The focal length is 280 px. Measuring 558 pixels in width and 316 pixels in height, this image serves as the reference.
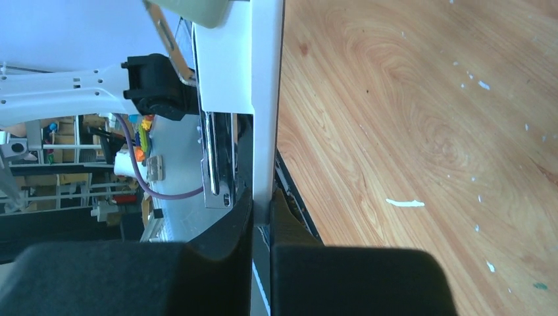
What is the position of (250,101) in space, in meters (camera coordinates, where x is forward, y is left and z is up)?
(0.104, 0.010, 0.020)

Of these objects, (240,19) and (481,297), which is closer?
(240,19)

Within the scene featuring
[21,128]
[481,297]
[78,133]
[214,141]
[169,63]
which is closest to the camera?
[214,141]

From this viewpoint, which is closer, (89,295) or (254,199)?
(89,295)

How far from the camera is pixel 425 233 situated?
22.9cm

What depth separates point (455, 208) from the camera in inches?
8.30

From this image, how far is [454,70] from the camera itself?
210 mm

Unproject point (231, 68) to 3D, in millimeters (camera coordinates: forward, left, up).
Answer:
(100, 16, 31)

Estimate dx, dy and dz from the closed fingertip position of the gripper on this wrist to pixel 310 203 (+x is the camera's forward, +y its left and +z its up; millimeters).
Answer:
(186, -47, -36)

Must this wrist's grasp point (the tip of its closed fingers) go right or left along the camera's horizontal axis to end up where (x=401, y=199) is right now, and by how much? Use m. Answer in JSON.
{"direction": "right", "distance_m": 0.115}

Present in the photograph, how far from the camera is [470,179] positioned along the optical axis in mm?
202

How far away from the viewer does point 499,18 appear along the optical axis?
188mm

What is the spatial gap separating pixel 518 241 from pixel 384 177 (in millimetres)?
102

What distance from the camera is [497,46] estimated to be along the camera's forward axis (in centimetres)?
18.9

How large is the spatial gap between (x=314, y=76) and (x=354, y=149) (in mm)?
101

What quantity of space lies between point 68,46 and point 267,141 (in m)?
0.738

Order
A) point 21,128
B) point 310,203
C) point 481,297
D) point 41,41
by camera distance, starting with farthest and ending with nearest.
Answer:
point 21,128 → point 41,41 → point 310,203 → point 481,297

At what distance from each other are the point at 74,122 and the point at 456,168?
5.127 m

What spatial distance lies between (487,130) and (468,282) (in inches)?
4.37

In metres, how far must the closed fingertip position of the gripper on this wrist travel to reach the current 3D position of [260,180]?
0.031

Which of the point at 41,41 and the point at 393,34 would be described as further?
the point at 41,41

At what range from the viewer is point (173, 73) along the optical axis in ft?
1.350

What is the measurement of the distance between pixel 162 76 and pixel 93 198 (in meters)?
5.415

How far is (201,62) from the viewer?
0.099 metres

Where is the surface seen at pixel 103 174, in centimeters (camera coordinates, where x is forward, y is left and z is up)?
(484.9, 298.2, -30.4)

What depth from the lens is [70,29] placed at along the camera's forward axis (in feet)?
1.983

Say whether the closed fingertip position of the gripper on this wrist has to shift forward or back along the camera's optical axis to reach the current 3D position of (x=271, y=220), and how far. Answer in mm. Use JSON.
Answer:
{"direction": "back", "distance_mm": 50}
